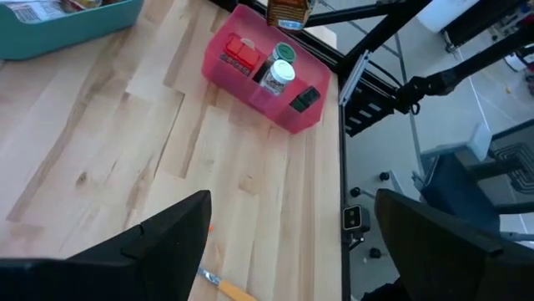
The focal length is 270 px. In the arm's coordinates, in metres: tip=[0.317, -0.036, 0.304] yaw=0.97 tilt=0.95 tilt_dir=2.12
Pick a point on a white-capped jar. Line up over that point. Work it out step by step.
White-capped jar: pixel (279, 76)
Going straight down, the gripper lands at: (158, 266)
Offset right in the picture ~ 0.129 m
Offset up in the picture ~ 0.304 m
Picture right, in the arm's axes = (cos(yaw), sin(yaw)) = (cos(0.97), sin(0.97)) = (0.565, 0.825)
Picture up, in the arm's axes = (-sin(yaw), cos(yaw)) = (-0.825, 0.565)
Move = offset right * picture right + offset up * picture up = 0.129 * (0.565, 0.825) + 0.304 * (-0.825, 0.565) = (-0.178, 0.278) m
Goal = tip + move = (0.317, -0.036) + (-0.178, 0.278) = (0.139, 0.242) m
Length of the move = sqrt((-0.178)**2 + 0.278**2) = 0.330 m
Lined up before the move (within 0.02 m)? 0.330 >= 0.02, so no
